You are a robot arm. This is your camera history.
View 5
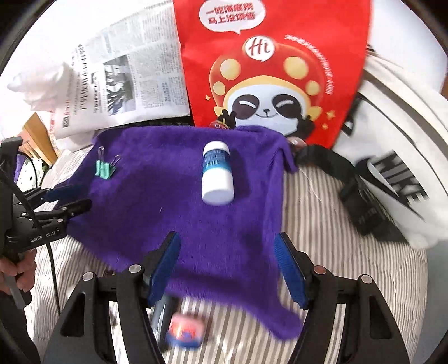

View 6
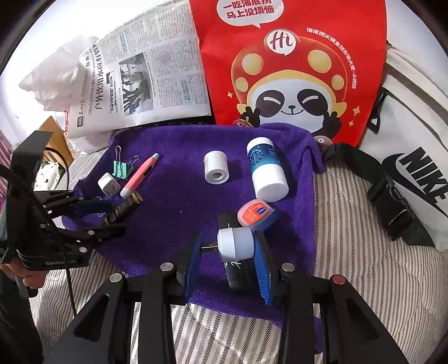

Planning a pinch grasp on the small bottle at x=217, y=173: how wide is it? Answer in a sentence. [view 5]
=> From the image, the width of the small bottle at x=217, y=173 is estimated at 3.4 cm.
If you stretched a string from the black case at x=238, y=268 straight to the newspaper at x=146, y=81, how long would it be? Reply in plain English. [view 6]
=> Straight-line distance, the black case at x=238, y=268 to the newspaper at x=146, y=81: 28.9 cm.
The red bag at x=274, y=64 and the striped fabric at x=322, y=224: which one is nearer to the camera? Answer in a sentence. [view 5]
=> In the depth comparison of the red bag at x=274, y=64 and the striped fabric at x=322, y=224, the closer one is the red bag.
